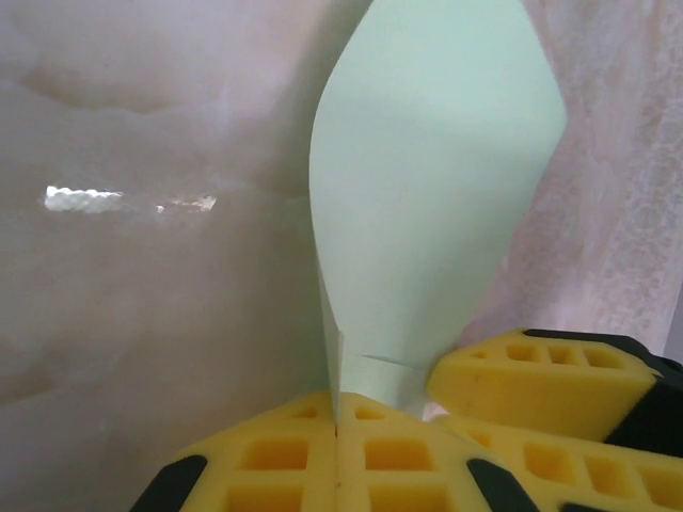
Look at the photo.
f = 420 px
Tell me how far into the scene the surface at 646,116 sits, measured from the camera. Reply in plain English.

The camera is 24.9 cm from the surface at 646,116.

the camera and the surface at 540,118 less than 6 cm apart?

no

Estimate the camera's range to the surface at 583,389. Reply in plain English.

Looks like 10.9 cm.

